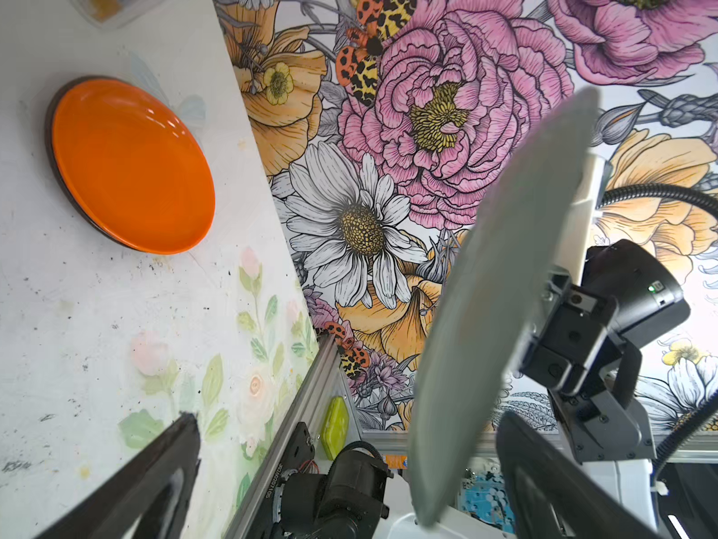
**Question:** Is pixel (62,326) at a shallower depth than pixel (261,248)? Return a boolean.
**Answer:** true

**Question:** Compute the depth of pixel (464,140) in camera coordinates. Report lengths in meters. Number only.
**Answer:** 0.504

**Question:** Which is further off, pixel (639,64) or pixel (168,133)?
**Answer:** pixel (639,64)

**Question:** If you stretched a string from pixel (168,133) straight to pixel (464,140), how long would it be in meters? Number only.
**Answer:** 0.430

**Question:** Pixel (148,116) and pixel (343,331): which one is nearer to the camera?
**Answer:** pixel (148,116)

